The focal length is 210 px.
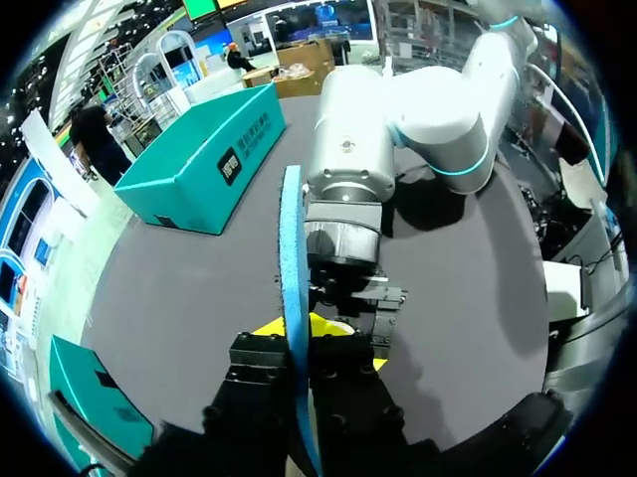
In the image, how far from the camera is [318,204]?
0.189 m

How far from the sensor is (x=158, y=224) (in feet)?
1.331

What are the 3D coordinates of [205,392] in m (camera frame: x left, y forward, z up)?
(0.152, 0.213, -0.222)

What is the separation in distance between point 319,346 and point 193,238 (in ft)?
1.218

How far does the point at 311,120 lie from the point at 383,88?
383mm

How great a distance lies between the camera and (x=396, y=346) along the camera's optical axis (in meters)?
0.217

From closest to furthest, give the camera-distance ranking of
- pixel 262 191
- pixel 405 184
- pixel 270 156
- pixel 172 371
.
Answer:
pixel 172 371
pixel 405 184
pixel 262 191
pixel 270 156

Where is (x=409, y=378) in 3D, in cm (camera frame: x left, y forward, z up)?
(-11.8, 19.2, -16.9)

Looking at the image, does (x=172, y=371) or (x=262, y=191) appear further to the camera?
(x=262, y=191)

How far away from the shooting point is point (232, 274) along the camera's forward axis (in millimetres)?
311

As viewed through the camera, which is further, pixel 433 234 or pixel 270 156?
pixel 270 156

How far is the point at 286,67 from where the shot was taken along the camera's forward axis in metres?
2.048

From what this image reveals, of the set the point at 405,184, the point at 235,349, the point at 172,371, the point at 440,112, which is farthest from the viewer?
the point at 405,184

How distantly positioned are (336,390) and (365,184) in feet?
0.565

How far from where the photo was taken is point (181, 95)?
361.3 centimetres

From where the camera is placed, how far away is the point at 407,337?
220 mm

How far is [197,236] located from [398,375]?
40.5 centimetres

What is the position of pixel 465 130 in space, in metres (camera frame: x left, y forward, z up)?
(-0.143, 0.138, 0.100)

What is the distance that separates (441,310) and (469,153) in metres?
0.195

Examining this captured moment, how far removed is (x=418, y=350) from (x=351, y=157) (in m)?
0.234

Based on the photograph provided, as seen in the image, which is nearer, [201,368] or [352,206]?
[352,206]

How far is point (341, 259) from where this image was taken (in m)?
0.132

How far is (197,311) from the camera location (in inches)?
11.22
